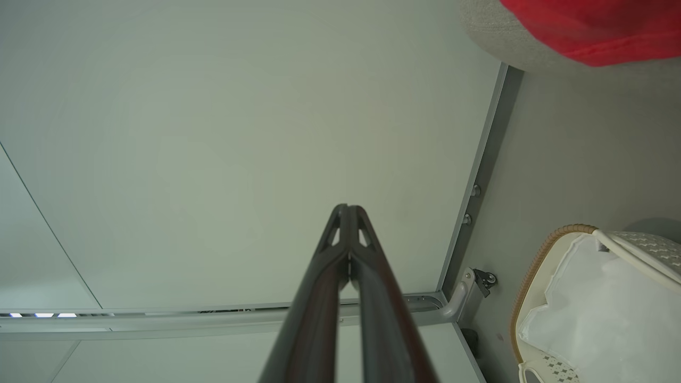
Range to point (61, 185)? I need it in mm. 612 millimeters
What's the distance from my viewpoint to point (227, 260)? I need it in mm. 781 millimeters
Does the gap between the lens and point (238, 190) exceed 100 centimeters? no
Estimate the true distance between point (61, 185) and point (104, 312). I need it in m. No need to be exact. 0.49 meters
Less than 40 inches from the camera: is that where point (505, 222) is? yes
